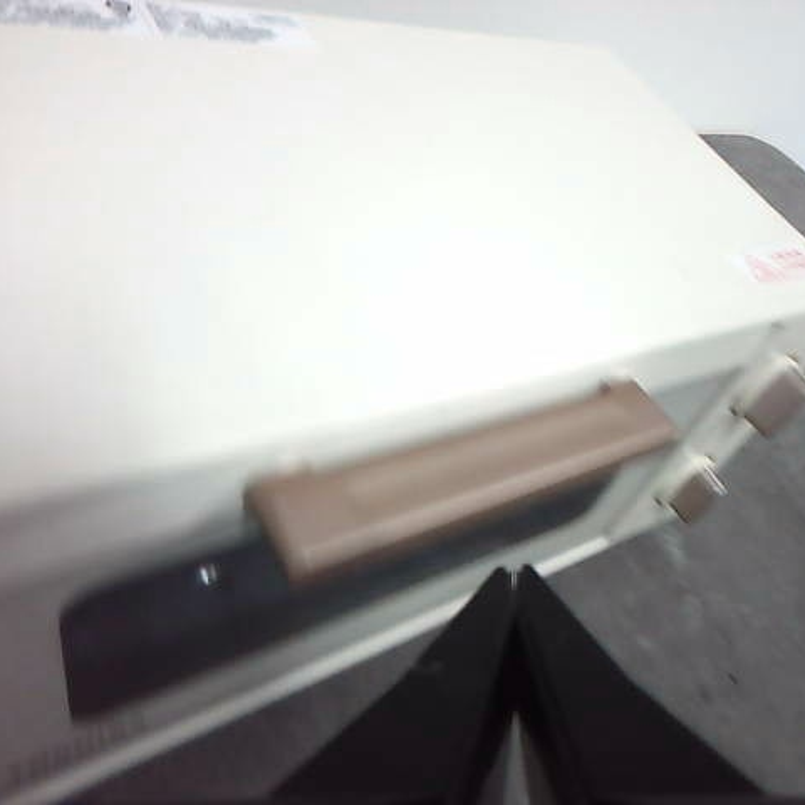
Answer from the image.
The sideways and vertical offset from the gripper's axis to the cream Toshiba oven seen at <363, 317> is 44mm to the left and 18mm up.
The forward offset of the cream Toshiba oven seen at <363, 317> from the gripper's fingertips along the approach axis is 106mm.
